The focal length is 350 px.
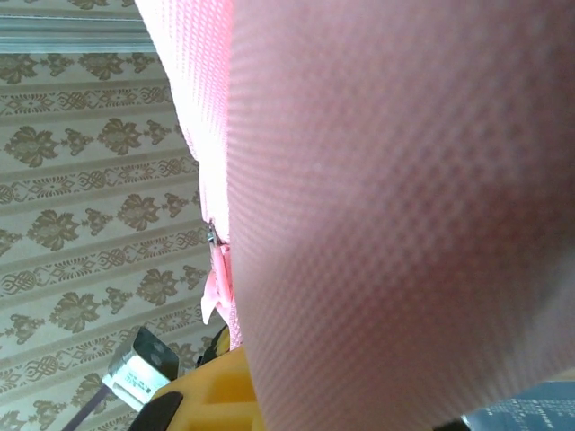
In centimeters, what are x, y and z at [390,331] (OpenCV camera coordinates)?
(1.5, 1.7, 5.2)

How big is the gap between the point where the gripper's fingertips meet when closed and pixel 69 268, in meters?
0.609

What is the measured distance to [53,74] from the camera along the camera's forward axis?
1.936 feet

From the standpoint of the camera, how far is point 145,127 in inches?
25.64

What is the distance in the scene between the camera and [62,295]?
569 millimetres

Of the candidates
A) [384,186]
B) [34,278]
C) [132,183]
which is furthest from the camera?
[132,183]

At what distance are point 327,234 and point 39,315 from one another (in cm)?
66.3

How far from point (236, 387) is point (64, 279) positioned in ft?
2.039

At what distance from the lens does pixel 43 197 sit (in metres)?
0.568

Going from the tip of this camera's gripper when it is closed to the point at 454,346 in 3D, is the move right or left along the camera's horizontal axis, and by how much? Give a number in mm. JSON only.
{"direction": "right", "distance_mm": 23}

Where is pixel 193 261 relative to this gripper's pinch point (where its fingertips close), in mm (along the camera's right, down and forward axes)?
(-186, 53, 577)

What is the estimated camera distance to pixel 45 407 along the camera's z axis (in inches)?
21.43

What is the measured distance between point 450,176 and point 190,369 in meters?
0.704

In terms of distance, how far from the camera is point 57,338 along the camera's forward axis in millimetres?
560

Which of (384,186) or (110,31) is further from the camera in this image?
(110,31)

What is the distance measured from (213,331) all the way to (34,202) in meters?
0.380

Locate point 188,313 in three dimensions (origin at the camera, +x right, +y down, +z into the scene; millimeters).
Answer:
(-192, 185, 658)

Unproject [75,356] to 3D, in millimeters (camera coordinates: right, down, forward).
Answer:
(-353, 231, 569)

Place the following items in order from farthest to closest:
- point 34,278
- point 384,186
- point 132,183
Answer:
point 132,183, point 34,278, point 384,186

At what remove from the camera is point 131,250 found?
0.623m

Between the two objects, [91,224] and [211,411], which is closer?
[211,411]

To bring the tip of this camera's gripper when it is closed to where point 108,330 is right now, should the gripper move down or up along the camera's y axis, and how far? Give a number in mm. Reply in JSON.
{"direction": "down", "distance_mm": 162}

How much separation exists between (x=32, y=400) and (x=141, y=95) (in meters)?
0.537

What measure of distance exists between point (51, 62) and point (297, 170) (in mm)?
722

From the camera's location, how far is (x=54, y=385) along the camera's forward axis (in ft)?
1.812

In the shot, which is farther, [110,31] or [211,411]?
[110,31]

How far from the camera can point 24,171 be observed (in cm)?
56.0
